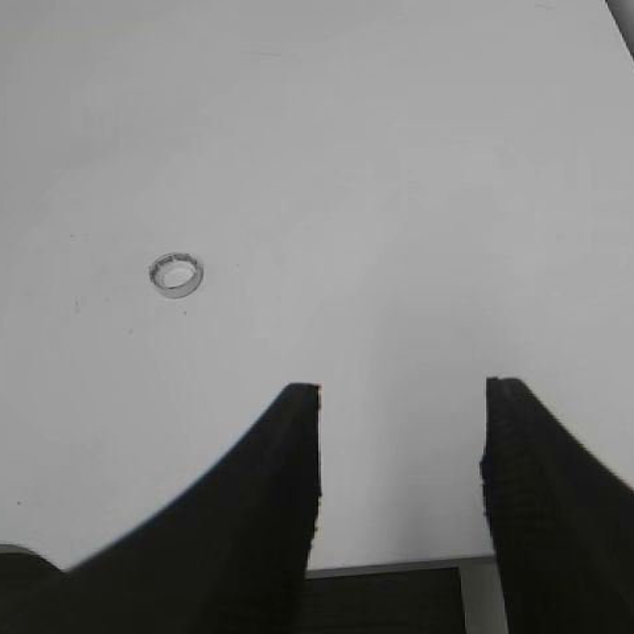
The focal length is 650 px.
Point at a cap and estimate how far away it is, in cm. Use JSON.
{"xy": [177, 276], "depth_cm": 42.6}
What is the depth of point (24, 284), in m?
0.42
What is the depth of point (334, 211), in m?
0.46
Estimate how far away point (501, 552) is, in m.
0.11
